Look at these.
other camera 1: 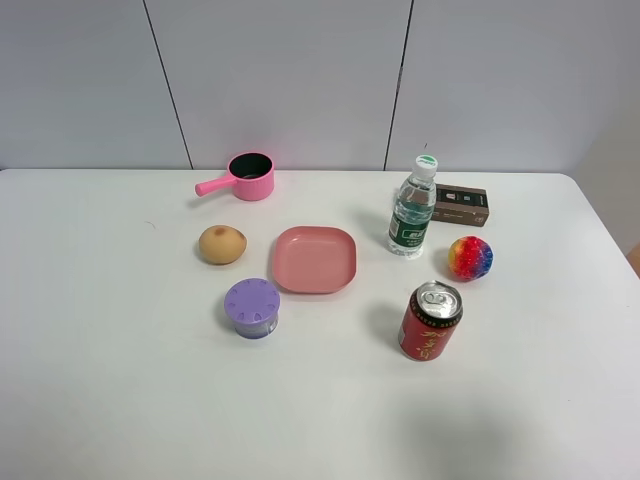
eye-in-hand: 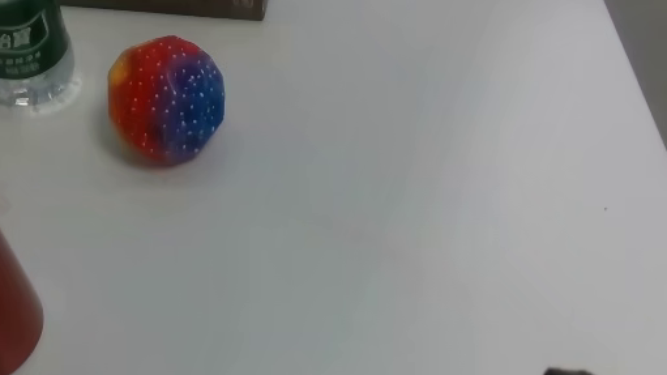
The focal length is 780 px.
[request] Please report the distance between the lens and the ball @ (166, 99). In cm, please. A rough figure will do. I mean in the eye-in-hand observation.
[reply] Roughly 42 centimetres
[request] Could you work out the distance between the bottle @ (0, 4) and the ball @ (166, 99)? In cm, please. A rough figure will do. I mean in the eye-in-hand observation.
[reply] Roughly 11 centimetres
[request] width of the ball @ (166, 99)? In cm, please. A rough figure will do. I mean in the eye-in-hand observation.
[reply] Roughly 6 centimetres
